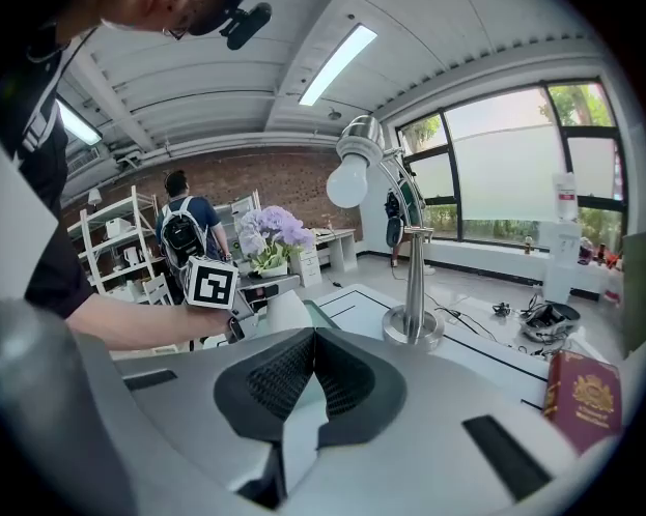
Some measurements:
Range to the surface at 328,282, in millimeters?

Approximately 2590 mm.

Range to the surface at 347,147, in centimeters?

Approximately 16.2 cm.

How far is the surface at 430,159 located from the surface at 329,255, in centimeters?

Approximately 258.9 cm.

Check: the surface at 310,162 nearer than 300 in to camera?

Yep.

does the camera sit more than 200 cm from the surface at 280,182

Yep.

